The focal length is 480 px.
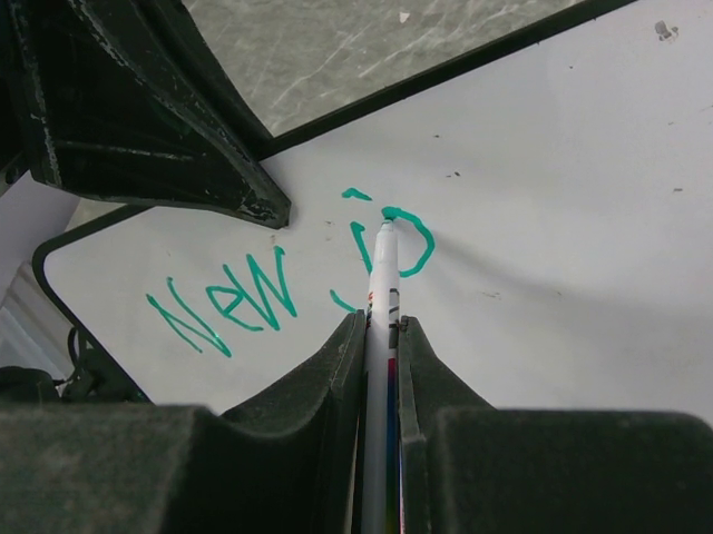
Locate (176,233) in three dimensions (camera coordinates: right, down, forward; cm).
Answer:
(-7.8, -1.5, 21.9)

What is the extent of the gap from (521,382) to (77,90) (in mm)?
201

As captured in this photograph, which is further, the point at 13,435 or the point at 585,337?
the point at 585,337

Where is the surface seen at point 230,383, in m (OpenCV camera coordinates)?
(-0.066, 0.062, 0.264)

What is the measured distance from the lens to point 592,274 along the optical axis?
6.84 inches

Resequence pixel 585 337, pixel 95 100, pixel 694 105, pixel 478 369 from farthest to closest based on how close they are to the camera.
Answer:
pixel 478 369 → pixel 585 337 → pixel 95 100 → pixel 694 105

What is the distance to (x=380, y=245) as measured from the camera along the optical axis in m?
0.172

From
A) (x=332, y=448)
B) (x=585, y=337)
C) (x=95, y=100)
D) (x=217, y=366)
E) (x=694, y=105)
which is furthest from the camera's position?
(x=217, y=366)

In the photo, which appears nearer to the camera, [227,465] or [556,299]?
[227,465]

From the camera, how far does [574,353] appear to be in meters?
0.195

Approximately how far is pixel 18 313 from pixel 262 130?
617 mm

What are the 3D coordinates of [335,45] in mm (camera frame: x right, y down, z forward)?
(-20, -223, 487)

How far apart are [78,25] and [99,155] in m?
0.045

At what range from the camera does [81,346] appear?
55.9cm

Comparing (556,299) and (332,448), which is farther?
(556,299)

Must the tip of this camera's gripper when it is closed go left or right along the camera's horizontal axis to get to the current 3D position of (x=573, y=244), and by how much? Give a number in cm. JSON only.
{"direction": "right", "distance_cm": 7.1}

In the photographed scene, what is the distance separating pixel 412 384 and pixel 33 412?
0.217 feet

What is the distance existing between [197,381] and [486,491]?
262 mm

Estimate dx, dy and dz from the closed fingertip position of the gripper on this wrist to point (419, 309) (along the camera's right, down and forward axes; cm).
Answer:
(1.8, 0.0, 5.5)

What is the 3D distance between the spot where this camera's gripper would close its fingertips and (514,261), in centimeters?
6.4

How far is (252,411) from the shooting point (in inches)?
3.08

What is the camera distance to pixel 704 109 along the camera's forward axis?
13.5 centimetres

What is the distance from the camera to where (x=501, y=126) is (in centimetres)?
15.5

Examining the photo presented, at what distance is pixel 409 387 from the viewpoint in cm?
9.0

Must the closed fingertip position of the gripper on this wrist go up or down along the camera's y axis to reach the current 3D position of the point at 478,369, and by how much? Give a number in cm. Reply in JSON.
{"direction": "down", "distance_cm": 2.8}

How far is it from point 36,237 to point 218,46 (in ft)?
1.155

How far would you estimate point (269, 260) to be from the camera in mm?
213
